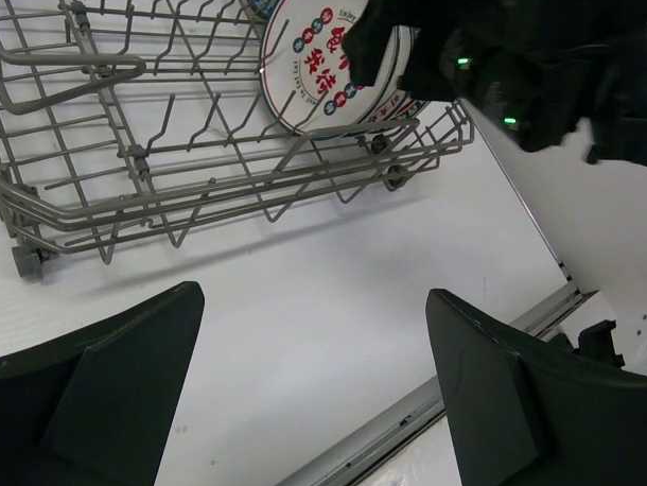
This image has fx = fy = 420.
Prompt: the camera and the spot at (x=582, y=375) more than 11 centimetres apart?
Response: no

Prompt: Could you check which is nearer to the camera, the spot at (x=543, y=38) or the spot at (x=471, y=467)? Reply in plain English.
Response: The spot at (x=471, y=467) is nearer.

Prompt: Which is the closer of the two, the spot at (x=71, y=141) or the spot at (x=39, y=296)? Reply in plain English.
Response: The spot at (x=39, y=296) sits closer.

